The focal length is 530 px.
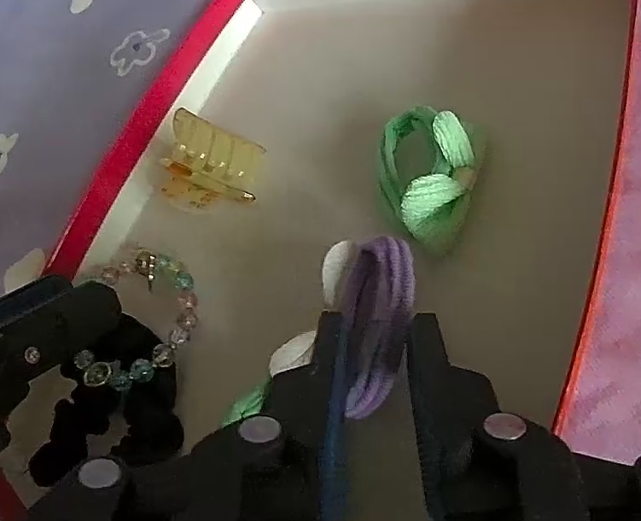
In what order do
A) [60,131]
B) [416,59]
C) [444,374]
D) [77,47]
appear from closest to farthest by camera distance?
[444,374], [416,59], [60,131], [77,47]

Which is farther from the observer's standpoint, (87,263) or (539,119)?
(87,263)

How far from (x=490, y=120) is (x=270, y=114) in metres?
0.088

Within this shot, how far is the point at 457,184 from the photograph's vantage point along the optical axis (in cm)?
14.1

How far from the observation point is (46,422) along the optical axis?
0.599ft

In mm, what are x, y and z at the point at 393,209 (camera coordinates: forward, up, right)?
(154, 15, 21)

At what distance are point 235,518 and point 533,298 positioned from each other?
92 millimetres

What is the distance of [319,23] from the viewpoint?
213 mm

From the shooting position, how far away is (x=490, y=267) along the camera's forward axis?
137 millimetres

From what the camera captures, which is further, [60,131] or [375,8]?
[60,131]

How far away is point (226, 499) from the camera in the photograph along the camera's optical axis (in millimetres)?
69

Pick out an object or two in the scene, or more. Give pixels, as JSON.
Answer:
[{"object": "purple hair tie", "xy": [380, 314]}]

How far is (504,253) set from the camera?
0.446 ft

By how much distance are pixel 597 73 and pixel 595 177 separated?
0.127 feet

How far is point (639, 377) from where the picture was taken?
0.108 m

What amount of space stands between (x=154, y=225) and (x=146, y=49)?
0.119 metres

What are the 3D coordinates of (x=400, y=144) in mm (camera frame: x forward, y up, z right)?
(161, 36, 25)

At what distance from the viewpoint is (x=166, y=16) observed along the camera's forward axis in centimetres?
26.7
